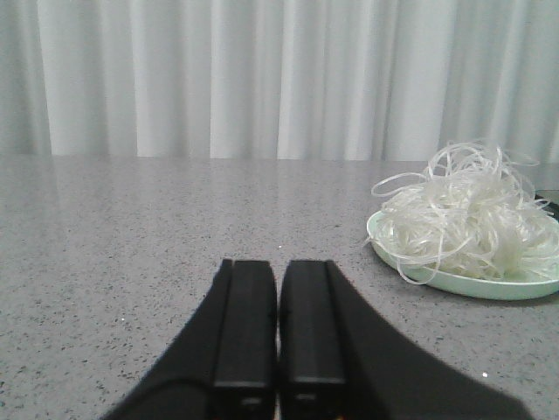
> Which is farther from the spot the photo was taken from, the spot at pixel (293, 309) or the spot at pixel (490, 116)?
spot at pixel (490, 116)
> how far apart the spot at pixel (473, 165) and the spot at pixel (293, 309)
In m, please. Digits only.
0.340
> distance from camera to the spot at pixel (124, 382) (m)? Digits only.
0.240
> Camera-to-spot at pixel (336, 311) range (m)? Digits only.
0.092
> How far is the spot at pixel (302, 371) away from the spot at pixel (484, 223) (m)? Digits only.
0.298
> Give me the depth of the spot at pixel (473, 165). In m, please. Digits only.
0.385
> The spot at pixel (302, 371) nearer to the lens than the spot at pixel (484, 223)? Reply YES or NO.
YES
